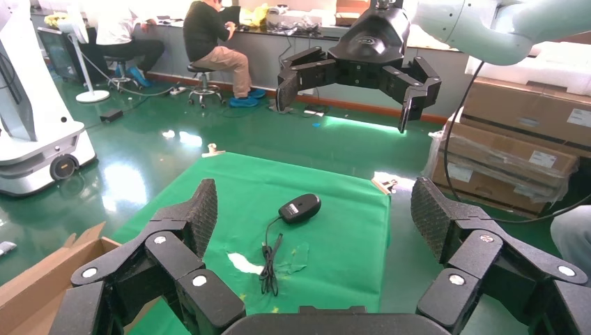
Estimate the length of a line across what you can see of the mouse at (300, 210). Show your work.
Physical span ~ 6.2 cm
Edges: (295, 198), (305, 220)
Apparent span = sqrt((305 - 295)**2 + (220 - 198)**2) = 24 px
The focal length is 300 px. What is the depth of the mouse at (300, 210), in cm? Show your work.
Distance = focal length * physical span / apparent span = 300 * 6.2 / 24 = 77.5 cm
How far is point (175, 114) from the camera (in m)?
3.236
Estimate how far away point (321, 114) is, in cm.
322.9
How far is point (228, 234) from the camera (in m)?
0.698
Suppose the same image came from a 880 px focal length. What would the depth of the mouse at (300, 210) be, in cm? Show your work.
Distance = focal length * physical span / apparent span = 880 * 6.2 / 24 = 227.3 cm
